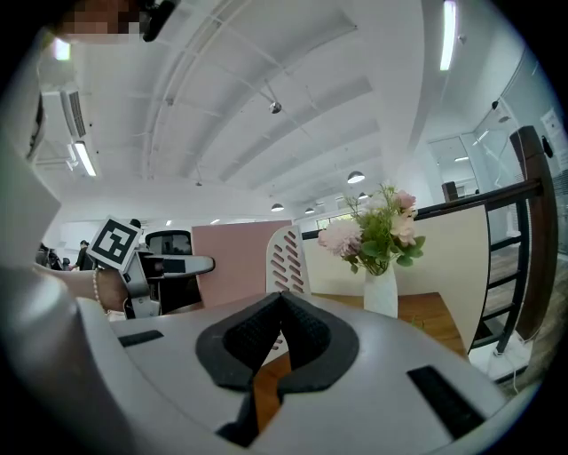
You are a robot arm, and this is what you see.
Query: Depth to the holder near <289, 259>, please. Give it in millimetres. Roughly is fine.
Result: approximately 311mm
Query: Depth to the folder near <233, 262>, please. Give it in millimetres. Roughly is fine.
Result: approximately 238mm
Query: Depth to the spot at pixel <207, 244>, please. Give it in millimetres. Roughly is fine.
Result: approximately 215mm
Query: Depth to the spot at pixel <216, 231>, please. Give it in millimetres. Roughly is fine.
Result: approximately 229mm
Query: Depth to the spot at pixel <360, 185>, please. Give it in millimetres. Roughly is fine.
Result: approximately 5166mm
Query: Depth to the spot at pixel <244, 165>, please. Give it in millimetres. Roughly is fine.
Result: approximately 3918mm
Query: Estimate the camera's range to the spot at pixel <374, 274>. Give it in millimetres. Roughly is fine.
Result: approximately 221mm
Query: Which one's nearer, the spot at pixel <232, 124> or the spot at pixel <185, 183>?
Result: the spot at pixel <232, 124>
